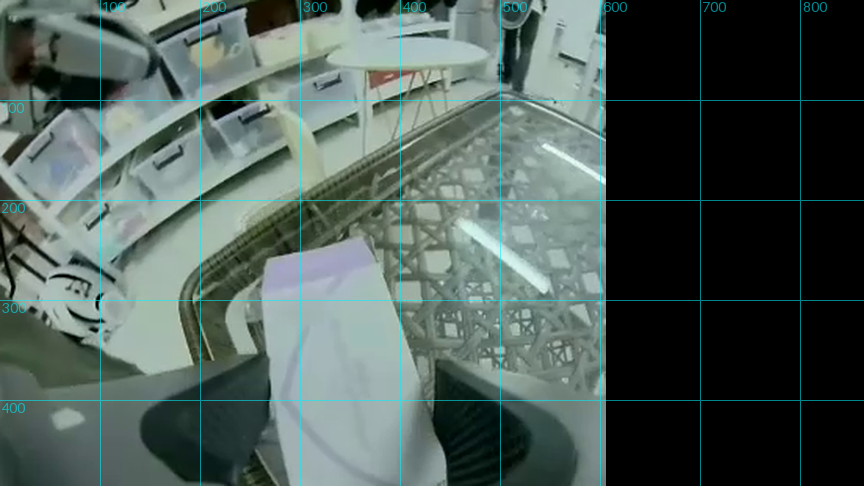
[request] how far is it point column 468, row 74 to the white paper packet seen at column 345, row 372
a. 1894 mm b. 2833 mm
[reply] b.
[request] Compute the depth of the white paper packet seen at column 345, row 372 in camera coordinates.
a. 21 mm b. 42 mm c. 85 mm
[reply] c.
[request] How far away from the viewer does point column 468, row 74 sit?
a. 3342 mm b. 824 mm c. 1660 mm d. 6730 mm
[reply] c.
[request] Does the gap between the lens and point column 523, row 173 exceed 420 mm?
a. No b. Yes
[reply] a.
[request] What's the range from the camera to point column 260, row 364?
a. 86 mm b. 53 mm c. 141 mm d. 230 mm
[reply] a.
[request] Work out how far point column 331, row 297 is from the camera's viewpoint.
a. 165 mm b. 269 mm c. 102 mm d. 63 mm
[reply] c.
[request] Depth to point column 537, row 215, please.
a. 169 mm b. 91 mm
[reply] a.
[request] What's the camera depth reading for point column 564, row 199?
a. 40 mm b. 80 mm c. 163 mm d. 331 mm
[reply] c.
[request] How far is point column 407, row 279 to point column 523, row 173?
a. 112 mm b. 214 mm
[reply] b.
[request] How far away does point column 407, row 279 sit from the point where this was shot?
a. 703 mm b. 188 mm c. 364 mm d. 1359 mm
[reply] b.
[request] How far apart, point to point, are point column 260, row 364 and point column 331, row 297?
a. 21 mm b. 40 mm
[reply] b.
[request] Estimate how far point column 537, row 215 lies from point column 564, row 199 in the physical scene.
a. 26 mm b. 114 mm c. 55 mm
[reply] c.
